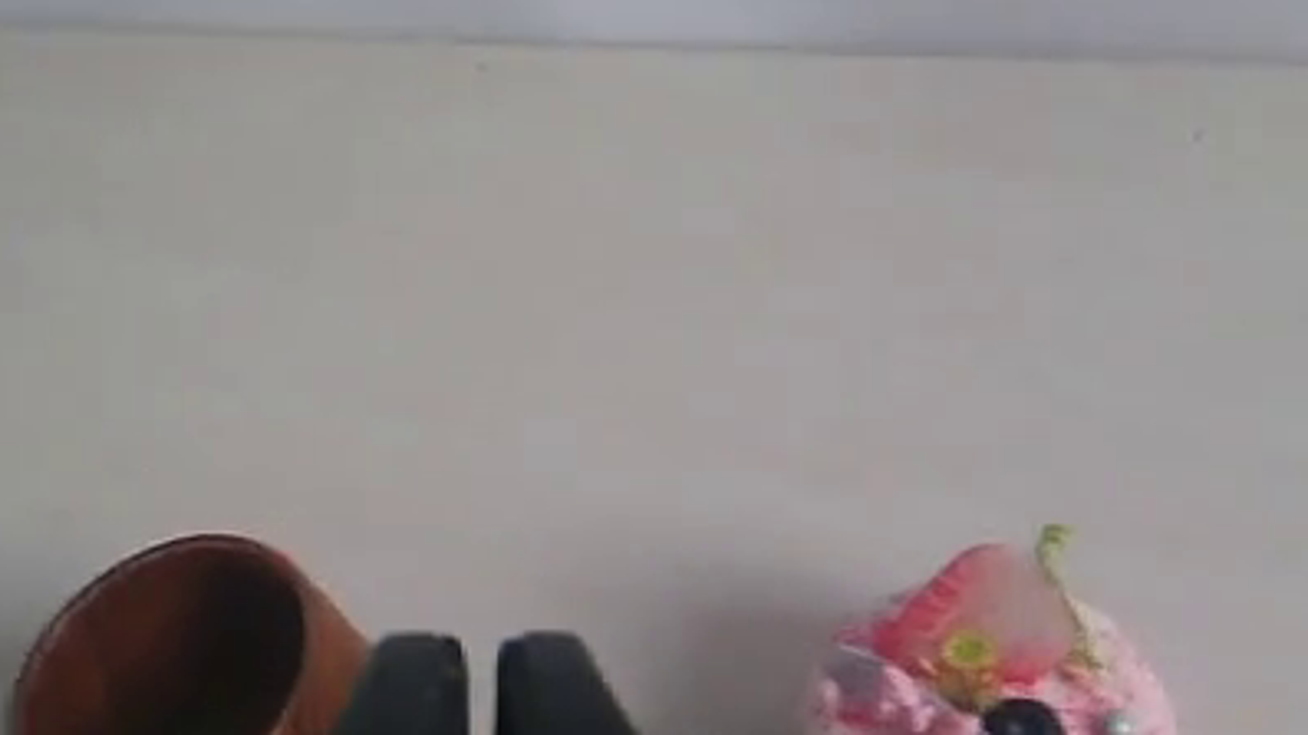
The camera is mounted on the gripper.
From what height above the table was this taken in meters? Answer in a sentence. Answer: The camera is at 0.332 m.
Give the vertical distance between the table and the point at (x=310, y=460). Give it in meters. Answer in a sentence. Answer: It's 0.000 m up.
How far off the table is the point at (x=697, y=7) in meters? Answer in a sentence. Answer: Its height is 0.018 m.
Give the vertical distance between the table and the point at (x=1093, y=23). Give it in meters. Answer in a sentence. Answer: Its height is 0.016 m.
